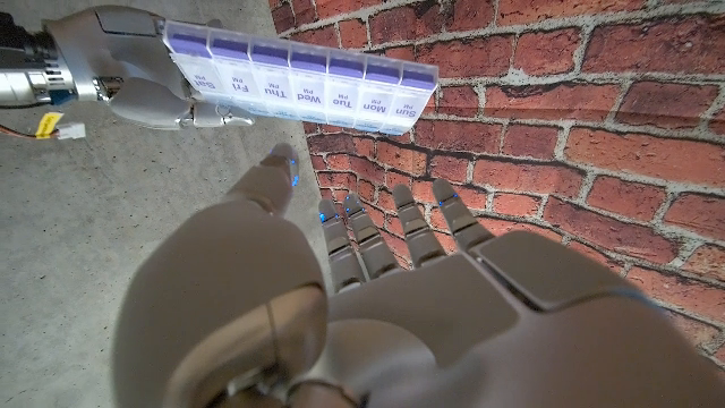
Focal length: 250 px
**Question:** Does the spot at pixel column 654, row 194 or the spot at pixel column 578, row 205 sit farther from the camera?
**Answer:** the spot at pixel column 578, row 205

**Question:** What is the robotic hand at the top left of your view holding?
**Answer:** It is holding a weekly pill organizer.

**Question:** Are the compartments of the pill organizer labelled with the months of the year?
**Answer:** No, the compartments are labelled with the days of the week.

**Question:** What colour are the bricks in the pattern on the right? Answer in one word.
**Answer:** Red

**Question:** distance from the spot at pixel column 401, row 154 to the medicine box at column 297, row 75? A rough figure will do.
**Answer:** about 475 millimeters

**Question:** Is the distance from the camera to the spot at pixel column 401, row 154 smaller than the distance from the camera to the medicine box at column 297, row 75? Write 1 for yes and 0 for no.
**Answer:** 0

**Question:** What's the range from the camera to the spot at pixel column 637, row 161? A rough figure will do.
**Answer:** about 395 millimeters

